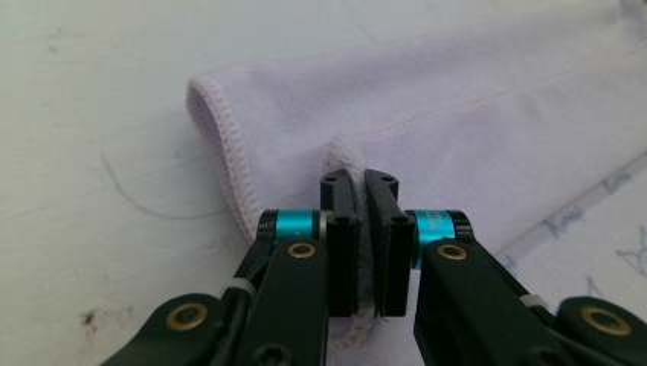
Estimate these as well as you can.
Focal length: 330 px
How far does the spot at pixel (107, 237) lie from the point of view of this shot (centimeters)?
10.4
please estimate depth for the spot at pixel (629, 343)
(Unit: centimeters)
5.0
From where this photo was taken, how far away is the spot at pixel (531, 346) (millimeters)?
47
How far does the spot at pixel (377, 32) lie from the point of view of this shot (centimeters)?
19.5
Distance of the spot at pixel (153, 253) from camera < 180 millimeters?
Yes.
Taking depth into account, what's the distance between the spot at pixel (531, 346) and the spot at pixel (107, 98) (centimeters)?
15.2
